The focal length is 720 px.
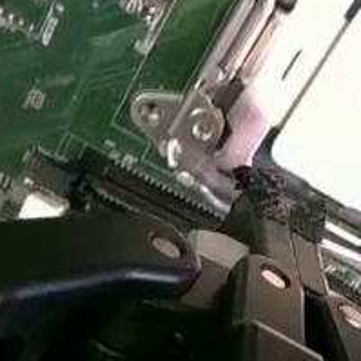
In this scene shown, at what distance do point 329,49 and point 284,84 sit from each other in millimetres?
12

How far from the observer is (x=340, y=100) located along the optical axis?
0.165 metres

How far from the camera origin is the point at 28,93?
7.03 inches

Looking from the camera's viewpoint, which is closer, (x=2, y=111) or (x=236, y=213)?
(x=236, y=213)

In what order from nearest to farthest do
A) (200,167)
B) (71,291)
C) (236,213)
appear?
(71,291)
(236,213)
(200,167)

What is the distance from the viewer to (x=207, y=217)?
187mm

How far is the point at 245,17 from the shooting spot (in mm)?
163

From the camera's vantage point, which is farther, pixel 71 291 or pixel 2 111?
pixel 2 111

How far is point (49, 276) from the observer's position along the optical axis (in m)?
0.093

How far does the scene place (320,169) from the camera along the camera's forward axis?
17.2 centimetres

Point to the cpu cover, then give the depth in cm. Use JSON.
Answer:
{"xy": [217, 71], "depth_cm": 16.8}

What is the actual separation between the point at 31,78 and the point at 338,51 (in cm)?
7.2

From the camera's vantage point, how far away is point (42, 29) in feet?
0.566

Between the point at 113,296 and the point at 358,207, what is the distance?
0.091 m

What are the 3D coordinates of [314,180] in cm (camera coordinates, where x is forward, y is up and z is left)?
(17.3, 0.0, -3.2)

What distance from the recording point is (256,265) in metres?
0.119

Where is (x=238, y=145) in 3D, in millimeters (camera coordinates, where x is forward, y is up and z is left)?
(172, 8, -14)

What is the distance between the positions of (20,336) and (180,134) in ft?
0.301
